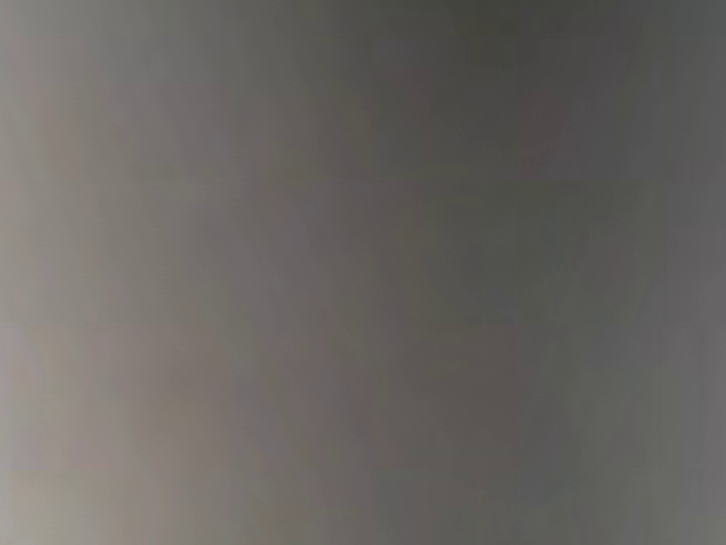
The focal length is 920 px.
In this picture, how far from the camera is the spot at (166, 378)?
roughly 5.1 cm
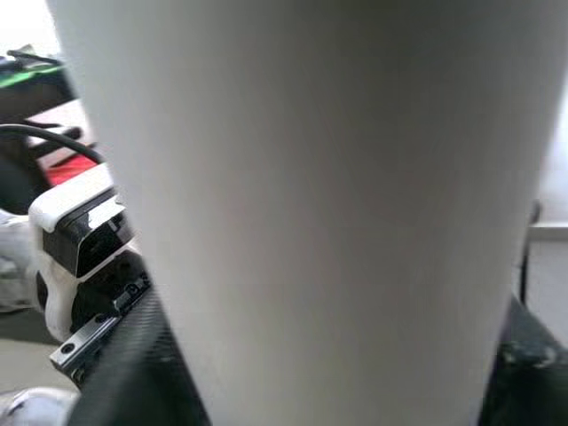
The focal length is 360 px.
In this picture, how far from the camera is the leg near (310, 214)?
roughly 4.6 cm
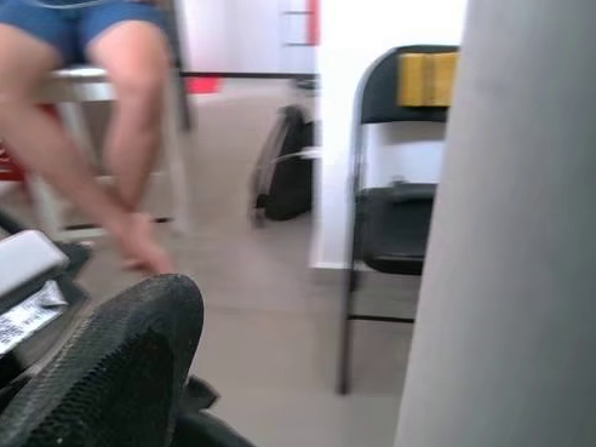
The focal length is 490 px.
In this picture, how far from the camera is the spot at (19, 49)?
roughly 108.4 cm
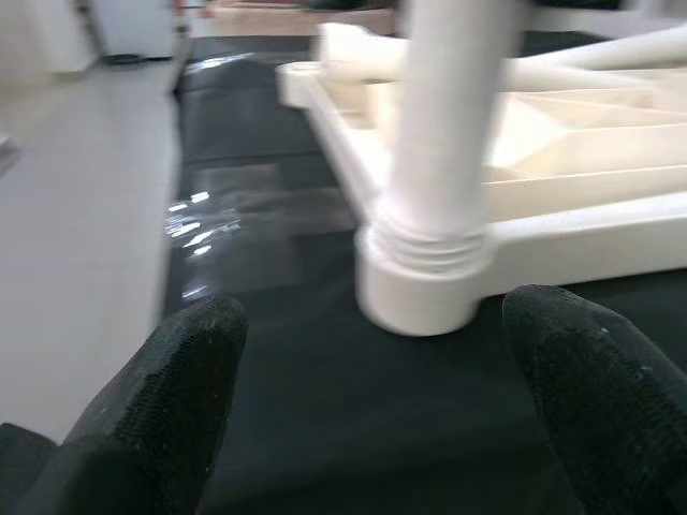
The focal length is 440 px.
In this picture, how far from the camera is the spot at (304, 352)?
roughly 20.5 cm
